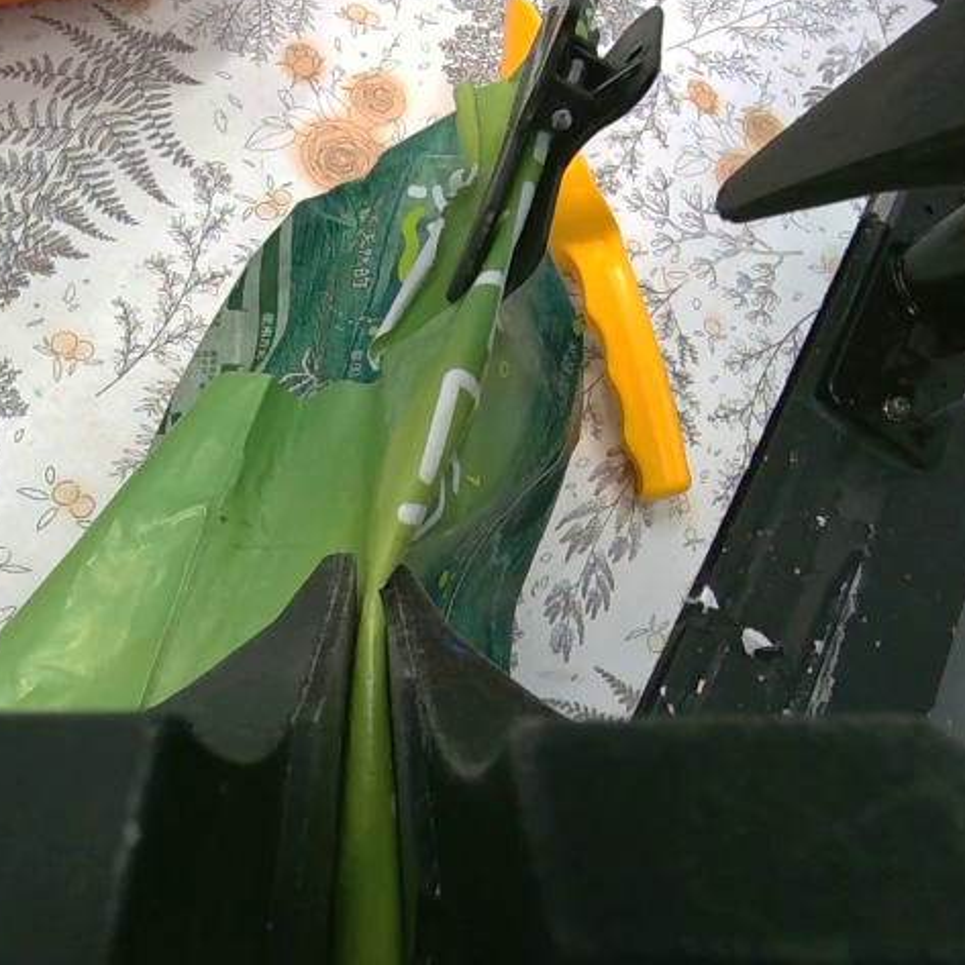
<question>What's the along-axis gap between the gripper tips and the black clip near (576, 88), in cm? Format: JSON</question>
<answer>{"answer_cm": 7.0}</answer>
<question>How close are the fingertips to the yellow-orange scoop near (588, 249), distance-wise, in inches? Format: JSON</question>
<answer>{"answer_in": 9.5}</answer>
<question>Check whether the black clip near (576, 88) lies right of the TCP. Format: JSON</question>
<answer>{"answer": true}</answer>
